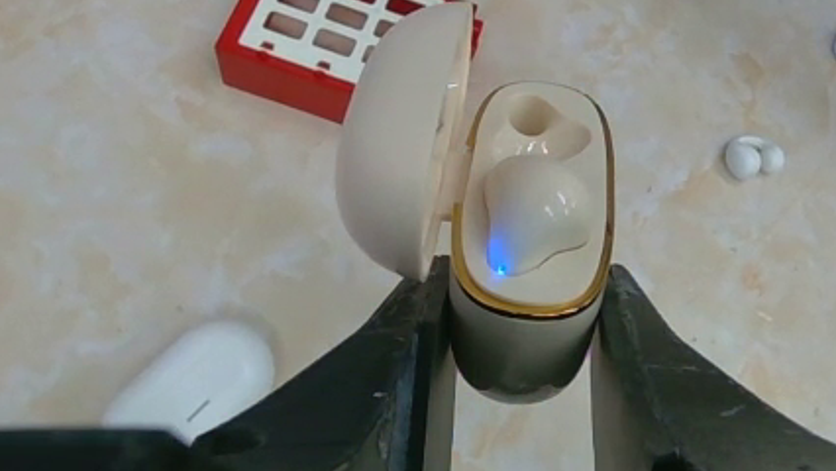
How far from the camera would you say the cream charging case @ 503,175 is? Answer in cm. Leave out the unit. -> 11
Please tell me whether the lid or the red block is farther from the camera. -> red block
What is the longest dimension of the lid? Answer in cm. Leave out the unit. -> 4
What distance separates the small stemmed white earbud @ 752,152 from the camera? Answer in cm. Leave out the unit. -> 40
